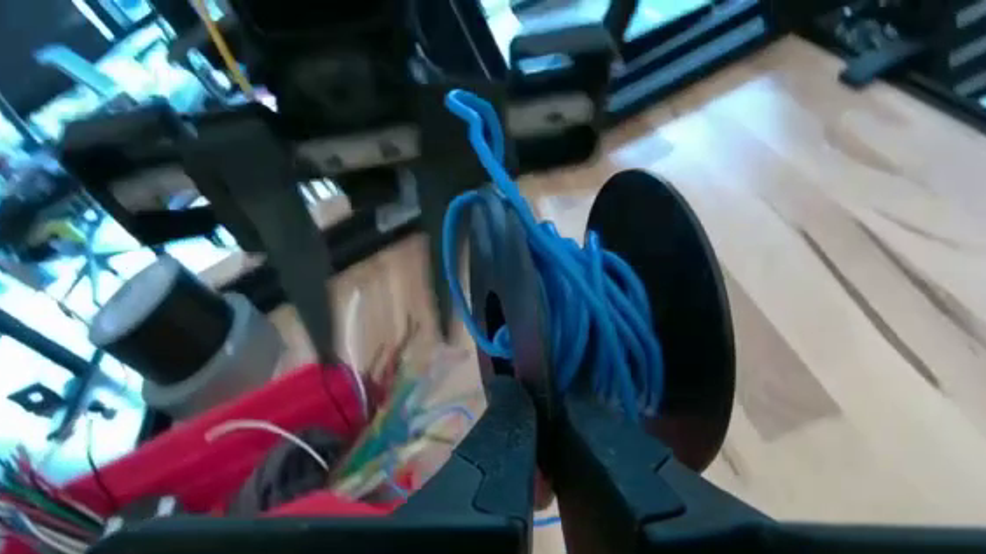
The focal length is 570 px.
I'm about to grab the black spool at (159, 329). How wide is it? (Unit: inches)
4.3 inches wide.
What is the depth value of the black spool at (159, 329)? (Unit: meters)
Roughly 0.498 meters from the viewpoint.
